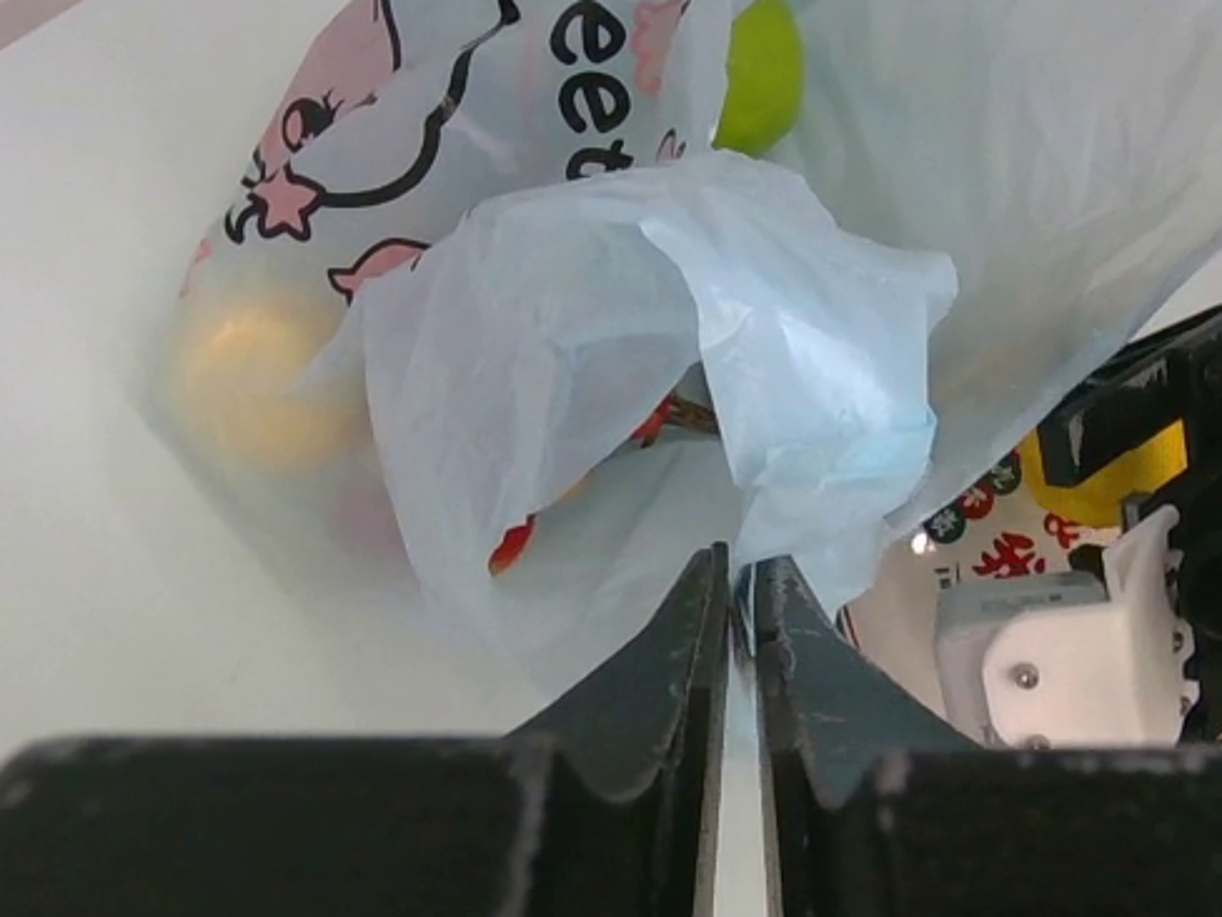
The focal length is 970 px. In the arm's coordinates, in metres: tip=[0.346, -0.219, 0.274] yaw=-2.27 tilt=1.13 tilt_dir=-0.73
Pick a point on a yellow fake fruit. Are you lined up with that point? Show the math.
Yellow fake fruit: at (236, 359)
Where the gripper would land if lowered vertically: (714, 639)
Gap right in the image ≈ -0.177 m
Gap up in the image ≈ 0.099 m
Image right, in the arm's axes = (cos(yaw), sin(yaw)) = (cos(-2.27), sin(-2.27)) = (-0.644, -0.765)
Image up, in the arm's axes = (-sin(yaw), cos(yaw)) = (0.765, -0.644)
Move = gap right · image right + gap up · image up = -0.177 · (-0.644, -0.765) + 0.099 · (0.765, -0.644) = (0.190, 0.072) m
Goal = tip + move = (0.346, -0.219) + (0.190, 0.072) = (0.536, -0.147) m
Distance to move = √(0.190² + 0.072²) = 0.203 m
Lined up (within 0.02 m)? 0.203 ≥ 0.02, so no
